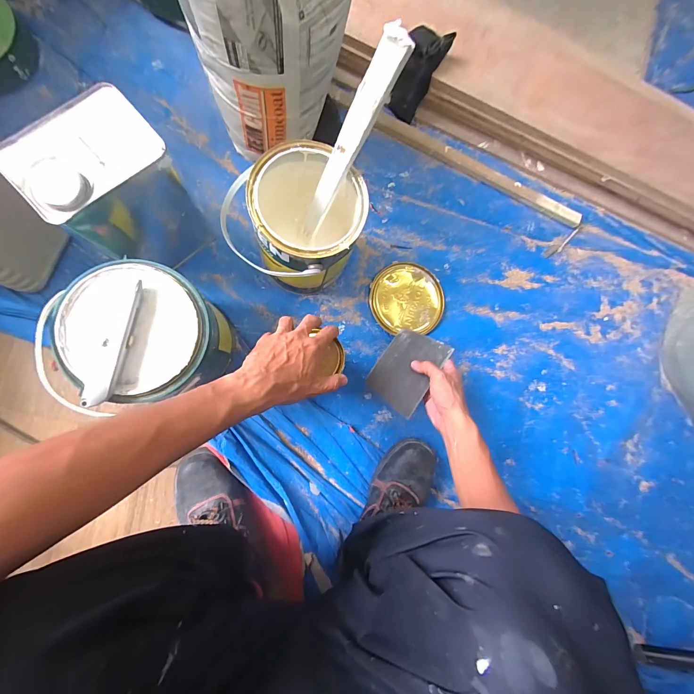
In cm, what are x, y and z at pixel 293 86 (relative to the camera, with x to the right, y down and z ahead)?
(-8.0, -38.6, 47.4)

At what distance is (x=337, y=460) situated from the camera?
0.601m

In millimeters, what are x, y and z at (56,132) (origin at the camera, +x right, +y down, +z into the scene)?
(-322, -238, 353)

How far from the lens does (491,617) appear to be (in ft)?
0.553

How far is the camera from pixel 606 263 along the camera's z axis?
0.728 meters

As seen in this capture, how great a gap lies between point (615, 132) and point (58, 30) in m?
1.124

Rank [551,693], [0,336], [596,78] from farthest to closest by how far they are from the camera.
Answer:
[596,78]
[0,336]
[551,693]

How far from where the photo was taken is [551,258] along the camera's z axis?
0.707 metres

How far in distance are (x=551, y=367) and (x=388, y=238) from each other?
0.453 metres

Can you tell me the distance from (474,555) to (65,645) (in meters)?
0.230

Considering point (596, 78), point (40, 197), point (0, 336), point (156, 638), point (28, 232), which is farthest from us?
point (596, 78)

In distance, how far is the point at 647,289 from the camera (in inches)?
29.29

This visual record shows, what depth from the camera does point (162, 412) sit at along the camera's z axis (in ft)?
0.832

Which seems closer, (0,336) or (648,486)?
(0,336)

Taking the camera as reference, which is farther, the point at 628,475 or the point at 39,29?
the point at 628,475

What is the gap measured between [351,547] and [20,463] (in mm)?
384

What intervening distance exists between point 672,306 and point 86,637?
1.086 metres

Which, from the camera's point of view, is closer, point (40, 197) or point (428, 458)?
point (40, 197)

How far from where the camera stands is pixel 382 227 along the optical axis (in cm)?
65.2

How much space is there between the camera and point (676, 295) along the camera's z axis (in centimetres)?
75.1

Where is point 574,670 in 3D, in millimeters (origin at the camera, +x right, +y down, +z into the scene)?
(109, 155, 153)

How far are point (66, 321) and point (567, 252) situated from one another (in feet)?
2.969

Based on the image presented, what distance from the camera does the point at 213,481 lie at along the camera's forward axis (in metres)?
0.517
